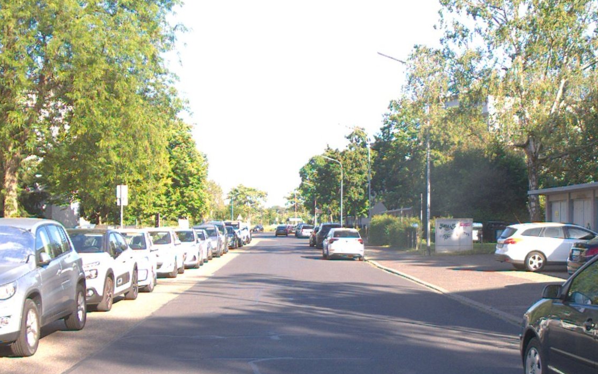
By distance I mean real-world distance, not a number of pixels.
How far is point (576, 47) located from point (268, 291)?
1010 inches

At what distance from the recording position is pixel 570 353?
6.91m

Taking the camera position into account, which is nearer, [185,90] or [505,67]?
[185,90]

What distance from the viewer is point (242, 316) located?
1443 centimetres

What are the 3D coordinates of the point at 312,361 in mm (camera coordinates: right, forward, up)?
(150, 9571, -1864)

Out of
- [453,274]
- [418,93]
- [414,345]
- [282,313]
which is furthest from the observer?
[418,93]

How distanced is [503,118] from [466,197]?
25261 mm

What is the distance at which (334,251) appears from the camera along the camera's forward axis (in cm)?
3947

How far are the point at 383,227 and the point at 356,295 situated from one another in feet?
129

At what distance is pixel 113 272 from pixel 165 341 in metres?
4.91

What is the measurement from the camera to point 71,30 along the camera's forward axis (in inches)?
1306

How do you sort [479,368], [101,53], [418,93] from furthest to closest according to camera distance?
1. [418,93]
2. [101,53]
3. [479,368]

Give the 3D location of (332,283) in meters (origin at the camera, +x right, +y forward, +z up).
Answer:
(0.89, 22.61, -2.43)

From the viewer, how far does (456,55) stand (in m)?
43.5

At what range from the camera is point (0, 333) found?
9.75m

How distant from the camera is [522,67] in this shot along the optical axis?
139ft

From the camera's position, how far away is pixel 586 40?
138ft

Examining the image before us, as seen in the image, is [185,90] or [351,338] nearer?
[351,338]

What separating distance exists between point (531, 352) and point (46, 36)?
3291cm

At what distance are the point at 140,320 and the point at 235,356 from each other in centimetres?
449

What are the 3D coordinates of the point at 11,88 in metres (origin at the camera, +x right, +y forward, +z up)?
(-11.86, 35.84, 3.86)

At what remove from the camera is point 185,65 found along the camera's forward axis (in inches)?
1647

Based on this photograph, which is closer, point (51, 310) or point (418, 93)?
point (51, 310)
